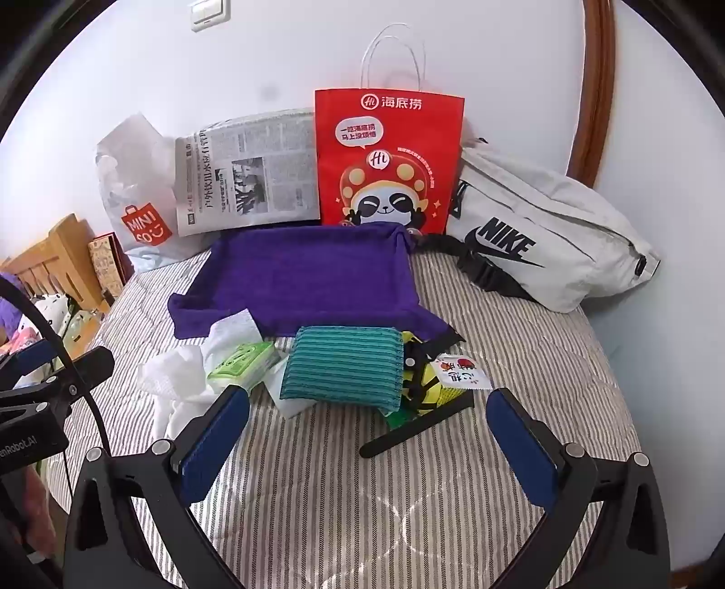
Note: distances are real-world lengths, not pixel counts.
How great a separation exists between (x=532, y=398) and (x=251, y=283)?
0.439 metres

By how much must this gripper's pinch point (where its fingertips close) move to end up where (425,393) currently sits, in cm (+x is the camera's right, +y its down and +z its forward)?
(5.6, 5.0, 13.7)

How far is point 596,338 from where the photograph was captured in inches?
13.70

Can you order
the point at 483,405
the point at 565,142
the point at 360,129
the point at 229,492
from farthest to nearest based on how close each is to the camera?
the point at 565,142
the point at 360,129
the point at 483,405
the point at 229,492

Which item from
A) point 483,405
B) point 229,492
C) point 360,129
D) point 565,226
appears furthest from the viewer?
point 360,129

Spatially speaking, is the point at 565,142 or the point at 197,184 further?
the point at 565,142

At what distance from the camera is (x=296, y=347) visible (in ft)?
0.956

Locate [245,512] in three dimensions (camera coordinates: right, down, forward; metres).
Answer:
(-0.119, 0.200, 0.197)

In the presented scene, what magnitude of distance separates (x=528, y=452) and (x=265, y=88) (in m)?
0.589

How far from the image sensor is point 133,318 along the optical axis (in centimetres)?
36.9

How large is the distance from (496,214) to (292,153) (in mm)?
347

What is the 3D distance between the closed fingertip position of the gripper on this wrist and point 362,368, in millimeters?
139

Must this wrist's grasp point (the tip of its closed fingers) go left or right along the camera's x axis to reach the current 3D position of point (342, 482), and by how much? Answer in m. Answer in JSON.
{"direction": "left", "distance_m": 0.026}

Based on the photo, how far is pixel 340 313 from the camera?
0.334 meters

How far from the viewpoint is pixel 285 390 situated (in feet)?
0.839

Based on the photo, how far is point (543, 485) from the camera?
5.8 centimetres

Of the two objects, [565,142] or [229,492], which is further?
[565,142]

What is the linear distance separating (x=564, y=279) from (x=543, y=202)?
0.405 feet

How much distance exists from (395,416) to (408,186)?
0.354 metres

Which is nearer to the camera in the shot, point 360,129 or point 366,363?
point 366,363

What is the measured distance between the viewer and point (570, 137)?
42.3 centimetres

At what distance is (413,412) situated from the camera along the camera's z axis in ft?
0.884

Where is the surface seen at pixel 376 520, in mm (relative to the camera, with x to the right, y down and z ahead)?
(7, 196, 201)

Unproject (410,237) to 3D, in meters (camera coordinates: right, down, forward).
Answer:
(0.073, -0.119, 0.464)

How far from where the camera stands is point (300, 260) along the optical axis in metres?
0.458

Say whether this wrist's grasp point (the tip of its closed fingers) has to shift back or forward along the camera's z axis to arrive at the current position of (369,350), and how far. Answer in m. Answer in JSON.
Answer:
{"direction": "forward", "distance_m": 0.149}

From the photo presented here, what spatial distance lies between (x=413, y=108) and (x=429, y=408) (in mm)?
414
